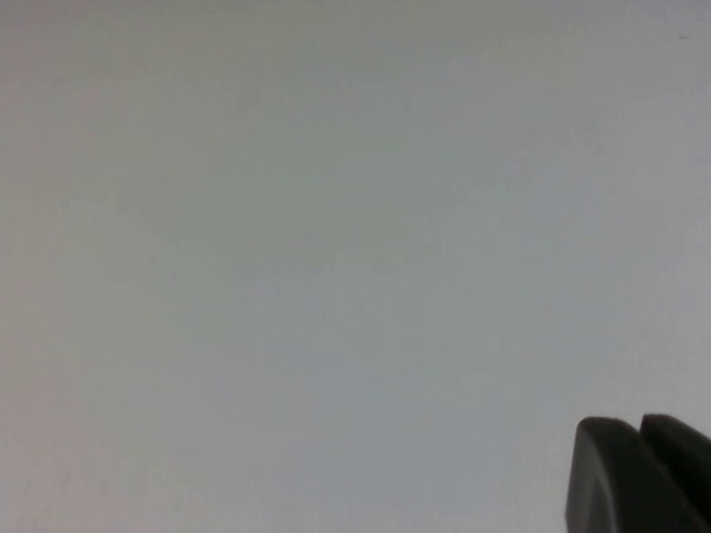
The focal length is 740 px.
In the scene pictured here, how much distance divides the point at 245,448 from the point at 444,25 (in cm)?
27.5

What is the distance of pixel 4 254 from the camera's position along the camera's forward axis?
1.368 feet

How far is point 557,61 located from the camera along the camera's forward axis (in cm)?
44.4

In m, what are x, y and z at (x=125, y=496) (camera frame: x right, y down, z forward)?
(-0.114, 0.115, 0.369)

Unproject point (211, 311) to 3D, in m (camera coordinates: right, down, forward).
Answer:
(-0.078, 0.024, 0.401)

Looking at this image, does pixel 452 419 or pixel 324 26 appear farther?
pixel 324 26

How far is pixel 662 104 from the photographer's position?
43.1 centimetres

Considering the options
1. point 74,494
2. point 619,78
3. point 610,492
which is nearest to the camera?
point 610,492

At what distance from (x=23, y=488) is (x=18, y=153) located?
192 millimetres

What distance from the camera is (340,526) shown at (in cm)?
36.0

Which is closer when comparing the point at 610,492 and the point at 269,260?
the point at 610,492

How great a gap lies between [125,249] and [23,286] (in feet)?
0.190

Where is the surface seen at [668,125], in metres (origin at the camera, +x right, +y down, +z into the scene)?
(0.177, -0.080, 0.427)

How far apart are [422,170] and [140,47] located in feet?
0.628

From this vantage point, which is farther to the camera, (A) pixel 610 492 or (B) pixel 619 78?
(B) pixel 619 78

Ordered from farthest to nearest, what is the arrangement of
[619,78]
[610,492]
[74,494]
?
1. [619,78]
2. [74,494]
3. [610,492]

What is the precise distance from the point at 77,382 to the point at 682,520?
0.356 meters

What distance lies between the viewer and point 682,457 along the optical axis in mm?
101

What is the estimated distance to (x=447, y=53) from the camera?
0.450 meters

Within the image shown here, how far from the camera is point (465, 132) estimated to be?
1.412 ft

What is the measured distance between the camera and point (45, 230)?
42.1 centimetres

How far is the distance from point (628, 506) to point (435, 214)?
32.9 centimetres

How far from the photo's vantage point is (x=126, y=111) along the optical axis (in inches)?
17.53
